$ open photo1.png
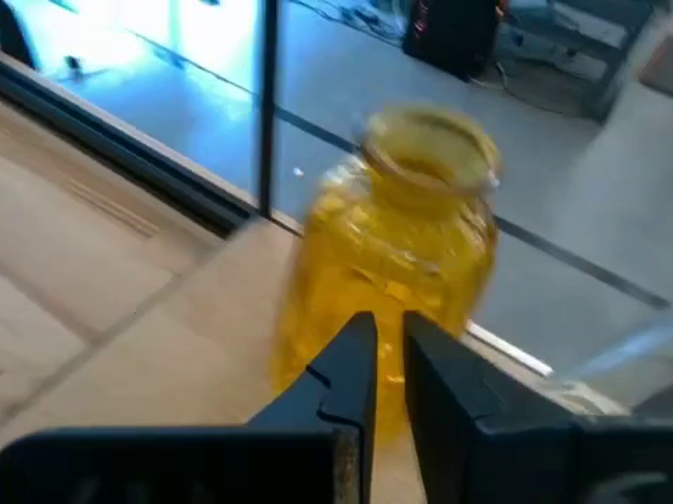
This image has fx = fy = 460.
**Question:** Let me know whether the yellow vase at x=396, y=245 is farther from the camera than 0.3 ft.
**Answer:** yes

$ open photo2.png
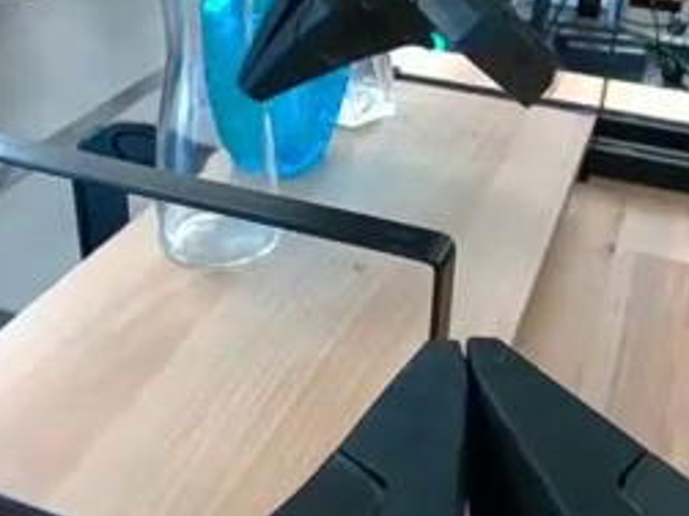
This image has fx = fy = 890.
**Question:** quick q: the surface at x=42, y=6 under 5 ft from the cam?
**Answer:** no

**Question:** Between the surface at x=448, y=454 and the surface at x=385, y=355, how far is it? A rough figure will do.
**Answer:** distance from the surface at x=385, y=355 to the surface at x=448, y=454 is roughly 1 ft

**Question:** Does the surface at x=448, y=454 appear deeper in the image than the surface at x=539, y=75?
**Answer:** no

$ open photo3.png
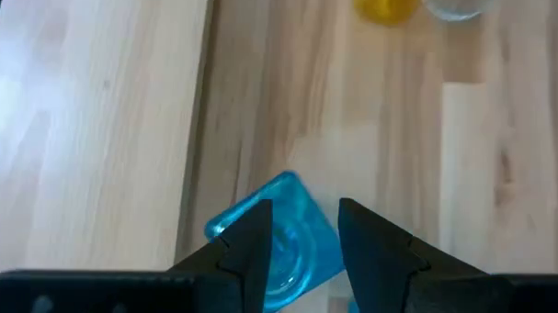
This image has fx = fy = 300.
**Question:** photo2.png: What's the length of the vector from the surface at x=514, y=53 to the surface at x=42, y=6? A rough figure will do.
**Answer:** The distance from the surface at x=514, y=53 to the surface at x=42, y=6 is 12 ft.

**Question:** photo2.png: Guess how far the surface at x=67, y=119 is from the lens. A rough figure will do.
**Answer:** The surface at x=67, y=119 has a depth from the camera of 9 ft.

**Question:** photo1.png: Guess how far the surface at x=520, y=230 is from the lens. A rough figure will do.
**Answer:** Along the camera's viewing axis, the surface at x=520, y=230 is 6 ft out.

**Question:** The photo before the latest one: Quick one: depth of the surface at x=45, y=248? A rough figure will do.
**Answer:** The distance from the camera to the surface at x=45, y=248 comes out to 7 ft.

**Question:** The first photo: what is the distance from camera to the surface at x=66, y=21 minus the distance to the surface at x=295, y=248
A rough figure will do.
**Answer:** The extra depth of the surface at x=66, y=21 over the surface at x=295, y=248 is 7 ft.

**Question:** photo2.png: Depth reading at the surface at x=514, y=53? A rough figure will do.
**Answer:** The camera is separated from the surface at x=514, y=53 by 1 ft.

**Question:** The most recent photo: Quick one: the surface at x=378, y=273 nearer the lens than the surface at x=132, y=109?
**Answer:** yes

